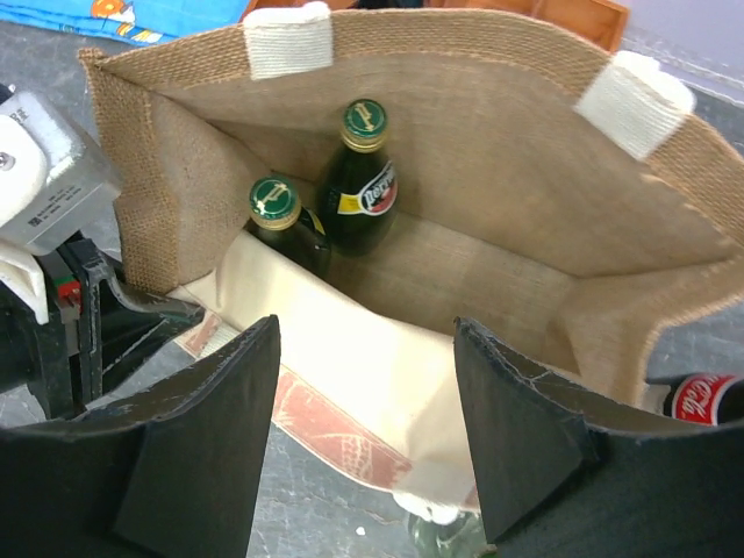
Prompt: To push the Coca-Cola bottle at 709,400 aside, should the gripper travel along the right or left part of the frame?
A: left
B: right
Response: B

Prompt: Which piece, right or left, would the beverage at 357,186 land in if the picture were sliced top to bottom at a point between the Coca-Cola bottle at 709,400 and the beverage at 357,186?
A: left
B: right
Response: A

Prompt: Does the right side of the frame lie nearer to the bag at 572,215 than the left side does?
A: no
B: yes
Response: B

